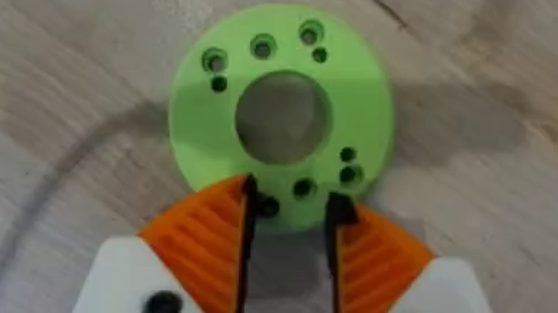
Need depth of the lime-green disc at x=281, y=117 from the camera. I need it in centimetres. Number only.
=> 21.7
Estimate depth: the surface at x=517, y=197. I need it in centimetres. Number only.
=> 22.9
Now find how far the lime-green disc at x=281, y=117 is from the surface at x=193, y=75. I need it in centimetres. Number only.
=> 4.3
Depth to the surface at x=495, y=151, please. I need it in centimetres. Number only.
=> 22.8
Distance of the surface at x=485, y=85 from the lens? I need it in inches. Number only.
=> 8.9
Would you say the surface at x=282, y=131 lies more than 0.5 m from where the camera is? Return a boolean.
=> false
